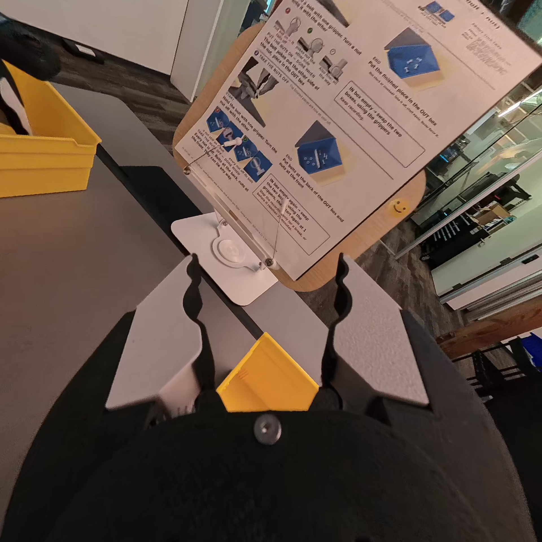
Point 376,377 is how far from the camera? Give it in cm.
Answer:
~6.5 cm.
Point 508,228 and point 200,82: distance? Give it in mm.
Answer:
~4914 mm.
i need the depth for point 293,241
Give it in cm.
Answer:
~32.8 cm.
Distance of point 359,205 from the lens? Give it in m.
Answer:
~0.298 m.
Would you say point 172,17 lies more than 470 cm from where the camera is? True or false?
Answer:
False.
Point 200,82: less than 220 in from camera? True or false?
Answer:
True.
